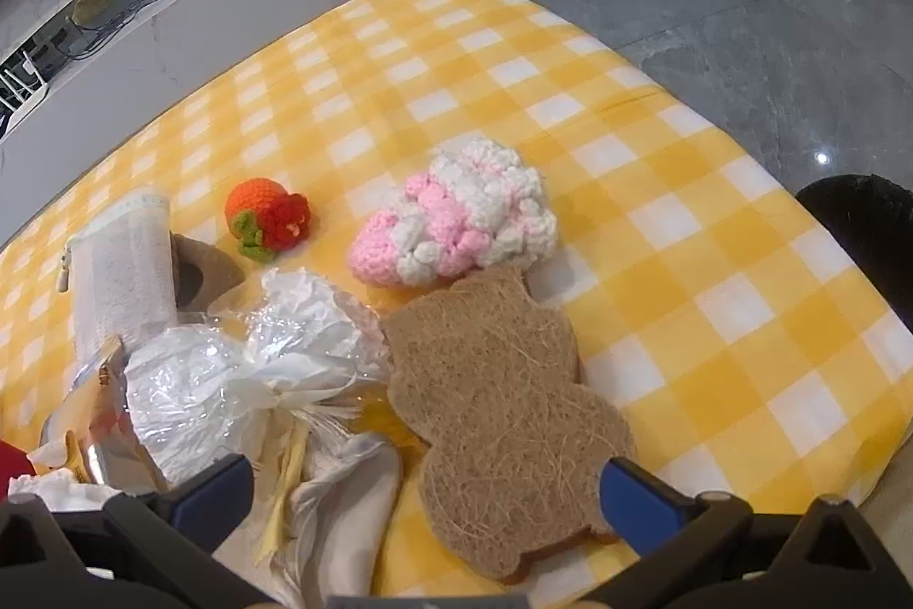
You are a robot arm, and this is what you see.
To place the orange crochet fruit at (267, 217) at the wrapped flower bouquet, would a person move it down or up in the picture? Down.
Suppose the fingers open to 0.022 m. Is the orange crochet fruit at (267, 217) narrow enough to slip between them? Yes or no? No.
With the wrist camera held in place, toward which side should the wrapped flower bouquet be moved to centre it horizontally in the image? Right.
